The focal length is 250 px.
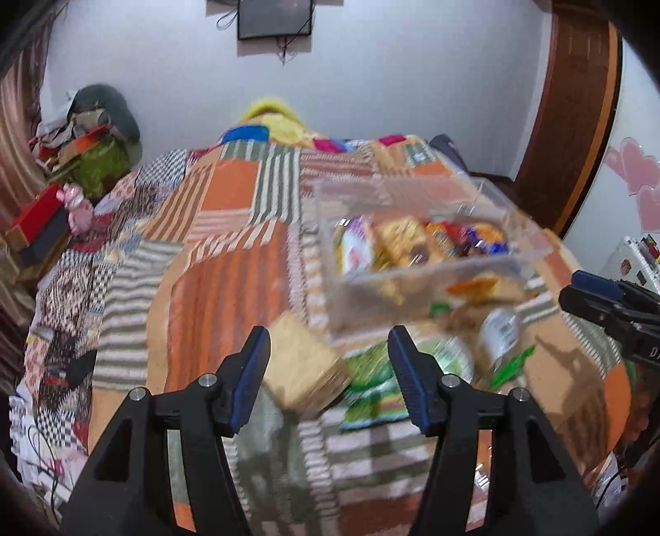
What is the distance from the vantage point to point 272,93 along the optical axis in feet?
3.907

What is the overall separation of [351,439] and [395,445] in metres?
0.035

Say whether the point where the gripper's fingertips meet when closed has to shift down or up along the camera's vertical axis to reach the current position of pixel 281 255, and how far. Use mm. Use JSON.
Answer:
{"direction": "up", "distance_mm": 49}

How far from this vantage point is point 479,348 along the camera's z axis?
0.160 meters

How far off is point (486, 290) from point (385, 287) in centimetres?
8.7

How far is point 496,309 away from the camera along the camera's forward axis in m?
0.171

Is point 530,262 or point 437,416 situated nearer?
point 437,416

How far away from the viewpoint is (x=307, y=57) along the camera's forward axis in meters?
1.058

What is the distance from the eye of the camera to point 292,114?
130.6 cm

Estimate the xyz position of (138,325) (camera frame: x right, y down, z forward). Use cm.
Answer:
(-25.3, 7.8, 25.6)

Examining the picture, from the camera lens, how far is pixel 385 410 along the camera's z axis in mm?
160

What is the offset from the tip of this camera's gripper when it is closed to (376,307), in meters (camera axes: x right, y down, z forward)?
(0.041, 0.001, 0.088)

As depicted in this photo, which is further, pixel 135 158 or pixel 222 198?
pixel 135 158

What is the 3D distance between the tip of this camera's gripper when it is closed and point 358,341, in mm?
104

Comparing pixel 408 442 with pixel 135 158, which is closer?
pixel 408 442

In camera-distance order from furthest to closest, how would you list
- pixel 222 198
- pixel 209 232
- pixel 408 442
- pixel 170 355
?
pixel 222 198 > pixel 209 232 > pixel 170 355 > pixel 408 442

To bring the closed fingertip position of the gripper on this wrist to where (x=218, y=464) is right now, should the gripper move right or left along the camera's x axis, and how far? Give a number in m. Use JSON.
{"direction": "left", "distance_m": 0.026}

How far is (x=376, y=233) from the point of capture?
247 millimetres

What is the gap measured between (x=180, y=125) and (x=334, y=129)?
3.216 ft

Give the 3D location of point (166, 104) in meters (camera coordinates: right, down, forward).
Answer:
(-0.981, -0.968, 1.045)

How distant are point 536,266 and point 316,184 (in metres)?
0.330

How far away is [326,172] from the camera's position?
54.8cm

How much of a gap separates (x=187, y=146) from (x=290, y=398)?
1666 millimetres

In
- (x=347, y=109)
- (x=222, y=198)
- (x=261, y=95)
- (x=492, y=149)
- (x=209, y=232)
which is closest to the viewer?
(x=209, y=232)

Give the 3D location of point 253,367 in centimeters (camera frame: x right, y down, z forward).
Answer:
(-2.9, 3.8, 8.7)

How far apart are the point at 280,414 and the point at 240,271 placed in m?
0.168

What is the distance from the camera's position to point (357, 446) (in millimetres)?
158
